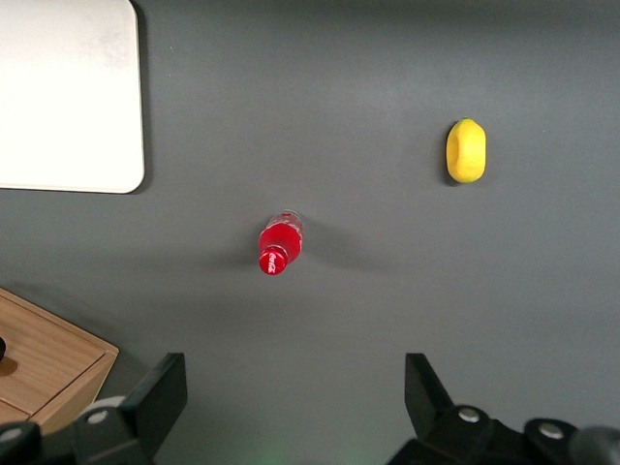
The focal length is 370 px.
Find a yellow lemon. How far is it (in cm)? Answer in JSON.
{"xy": [465, 150], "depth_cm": 48.8}
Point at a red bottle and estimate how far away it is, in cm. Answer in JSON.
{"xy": [279, 242], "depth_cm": 41.2}
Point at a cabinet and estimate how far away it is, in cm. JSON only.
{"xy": [47, 359], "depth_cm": 51.1}
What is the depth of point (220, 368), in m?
0.612
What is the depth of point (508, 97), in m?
0.522
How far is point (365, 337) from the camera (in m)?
0.598
